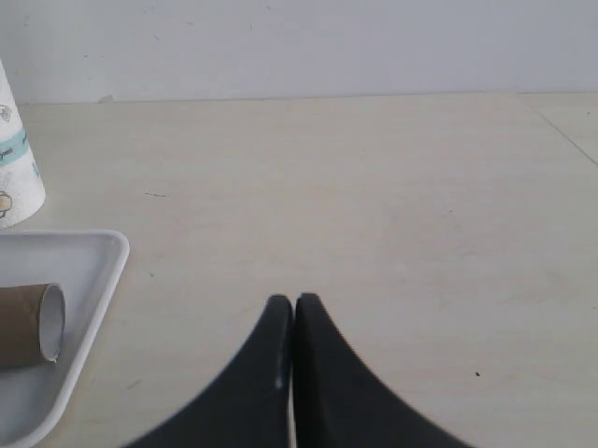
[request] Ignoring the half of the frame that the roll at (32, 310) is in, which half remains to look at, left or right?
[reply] right
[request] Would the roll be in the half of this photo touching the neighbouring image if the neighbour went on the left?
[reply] yes
